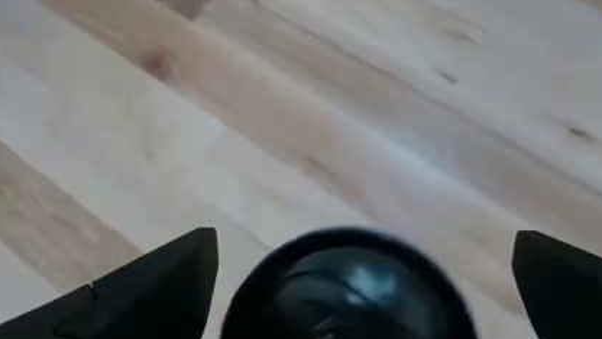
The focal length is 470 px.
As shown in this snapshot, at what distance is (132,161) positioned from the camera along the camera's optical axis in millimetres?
291

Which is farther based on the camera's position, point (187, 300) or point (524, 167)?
point (524, 167)

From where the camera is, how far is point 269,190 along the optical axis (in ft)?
0.892

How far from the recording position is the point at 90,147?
11.76 inches

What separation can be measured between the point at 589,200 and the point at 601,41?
94 millimetres

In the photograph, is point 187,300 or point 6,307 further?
point 6,307

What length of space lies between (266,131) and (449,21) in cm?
12.7

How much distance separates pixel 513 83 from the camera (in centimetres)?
26.2

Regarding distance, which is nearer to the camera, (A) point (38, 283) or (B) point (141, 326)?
(B) point (141, 326)

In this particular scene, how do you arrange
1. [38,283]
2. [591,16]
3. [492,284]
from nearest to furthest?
[492,284] → [591,16] → [38,283]

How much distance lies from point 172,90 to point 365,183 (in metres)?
0.134

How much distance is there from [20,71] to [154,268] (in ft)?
0.978

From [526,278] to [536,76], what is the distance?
0.198m

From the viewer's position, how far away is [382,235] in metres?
0.252

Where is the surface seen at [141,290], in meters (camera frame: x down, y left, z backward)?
(0.019, 0.025, -0.074)

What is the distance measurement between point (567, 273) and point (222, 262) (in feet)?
0.686

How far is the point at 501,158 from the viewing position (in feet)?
0.831

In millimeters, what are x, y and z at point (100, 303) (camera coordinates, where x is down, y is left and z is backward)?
(20, 29, -70)

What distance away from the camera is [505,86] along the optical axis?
0.860 ft

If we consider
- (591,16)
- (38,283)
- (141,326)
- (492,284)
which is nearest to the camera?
(141,326)

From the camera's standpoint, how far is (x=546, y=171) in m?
0.248

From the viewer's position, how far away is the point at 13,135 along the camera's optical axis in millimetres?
310

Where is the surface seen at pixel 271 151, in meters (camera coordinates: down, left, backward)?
(-0.011, 0.017, -0.277)
